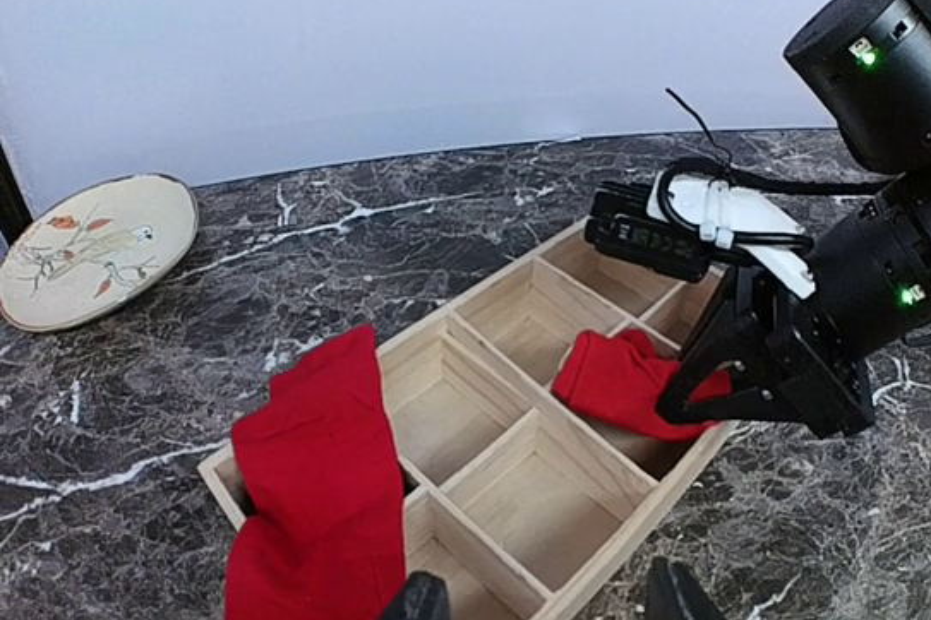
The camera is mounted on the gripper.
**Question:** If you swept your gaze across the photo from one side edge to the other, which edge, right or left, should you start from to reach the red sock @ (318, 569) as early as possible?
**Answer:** Left

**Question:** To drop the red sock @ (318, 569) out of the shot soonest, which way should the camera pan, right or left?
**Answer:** Right

